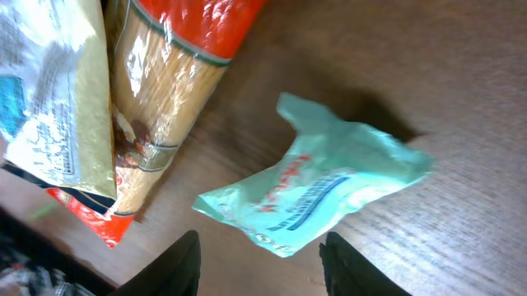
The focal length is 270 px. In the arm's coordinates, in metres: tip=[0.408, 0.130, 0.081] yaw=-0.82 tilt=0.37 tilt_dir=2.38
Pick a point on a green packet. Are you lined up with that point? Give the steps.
Green packet: at (344, 165)
Going straight down, the gripper lands at: (289, 189)
Gap right in the image ≈ 0.022 m
Gap up in the image ≈ 0.014 m
Image right, in the arm's axes = (cos(yaw), sin(yaw)) = (cos(-0.82), sin(-0.82)) = (0.682, -0.731)
Image up, in the arm's axes = (-sin(yaw), cos(yaw)) = (0.731, 0.682)
Move = gap right × image right + gap up × image up = 0.022 × (0.682, -0.731) + 0.014 × (0.731, 0.682) = (0.025, -0.007) m
New position = tip + move = (0.408, 0.130) + (0.025, -0.007) = (0.433, 0.123) m
Distance to move = √(0.025² + (-0.007)²) = 0.026 m
Lined up (within 0.02 m)? 0.026 ≥ 0.02, so no
